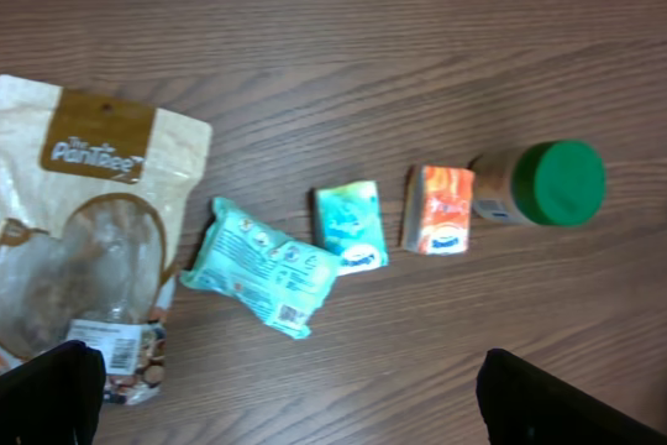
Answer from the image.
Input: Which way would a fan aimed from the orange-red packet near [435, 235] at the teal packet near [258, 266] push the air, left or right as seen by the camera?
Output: left
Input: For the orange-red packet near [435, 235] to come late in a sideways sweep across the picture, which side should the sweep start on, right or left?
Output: left
